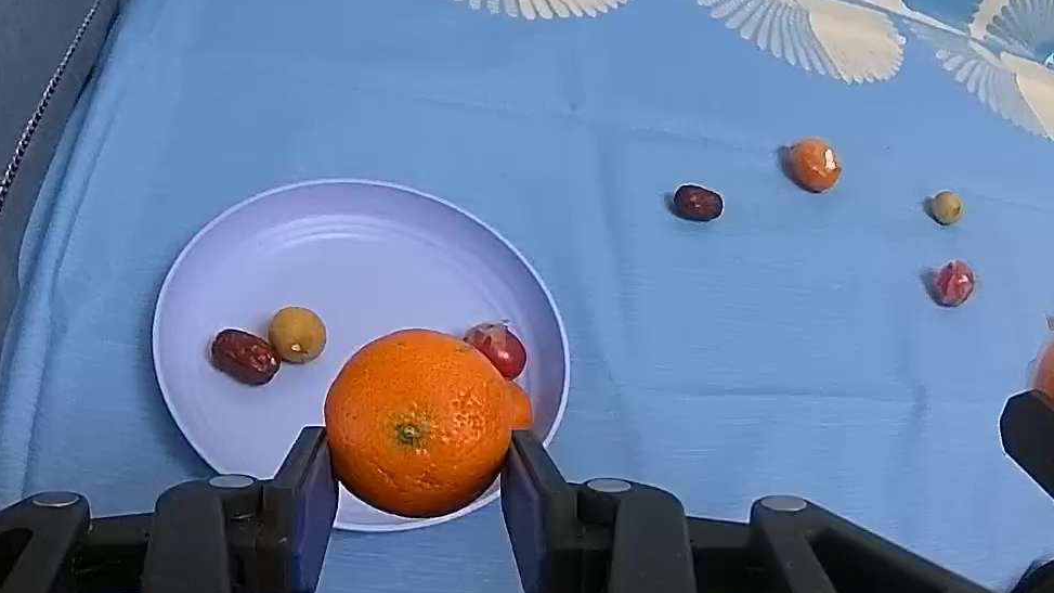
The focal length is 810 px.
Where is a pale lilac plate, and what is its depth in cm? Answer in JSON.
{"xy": [340, 245], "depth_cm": 43.3}
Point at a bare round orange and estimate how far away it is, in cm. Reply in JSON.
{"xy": [418, 424], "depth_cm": 13.2}
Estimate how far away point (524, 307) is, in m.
0.42
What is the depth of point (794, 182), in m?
0.55
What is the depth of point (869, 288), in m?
0.49
